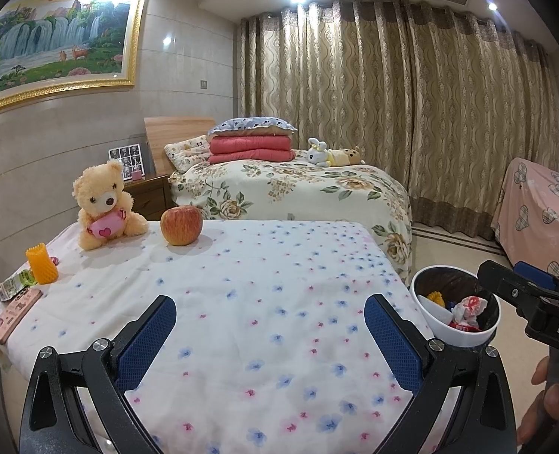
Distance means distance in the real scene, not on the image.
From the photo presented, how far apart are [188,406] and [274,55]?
2.656m

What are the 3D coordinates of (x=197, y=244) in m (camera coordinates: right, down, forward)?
(-0.171, 0.036, 0.460)

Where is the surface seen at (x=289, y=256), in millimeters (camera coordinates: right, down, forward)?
(19, 54, 416)

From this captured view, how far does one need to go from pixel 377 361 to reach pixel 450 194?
207.5 cm

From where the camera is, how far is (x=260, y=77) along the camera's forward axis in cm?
209.9

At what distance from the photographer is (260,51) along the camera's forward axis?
6.502 ft

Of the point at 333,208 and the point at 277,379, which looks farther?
the point at 333,208

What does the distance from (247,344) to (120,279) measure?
10.28 inches

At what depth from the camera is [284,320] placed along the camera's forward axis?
268 mm

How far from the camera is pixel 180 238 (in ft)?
1.433

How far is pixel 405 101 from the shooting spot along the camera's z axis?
1.553 metres

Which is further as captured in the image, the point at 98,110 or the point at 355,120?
the point at 355,120

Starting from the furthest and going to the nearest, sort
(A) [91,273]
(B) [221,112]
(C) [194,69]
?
(B) [221,112], (C) [194,69], (A) [91,273]

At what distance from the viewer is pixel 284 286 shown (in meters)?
0.335

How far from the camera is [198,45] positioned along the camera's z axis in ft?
5.436

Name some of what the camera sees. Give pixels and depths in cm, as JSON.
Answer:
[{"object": "flower-print white bedspread", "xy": [272, 284], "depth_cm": 33.9}]

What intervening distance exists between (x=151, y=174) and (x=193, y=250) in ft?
4.279

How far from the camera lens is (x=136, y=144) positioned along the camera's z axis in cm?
132.5
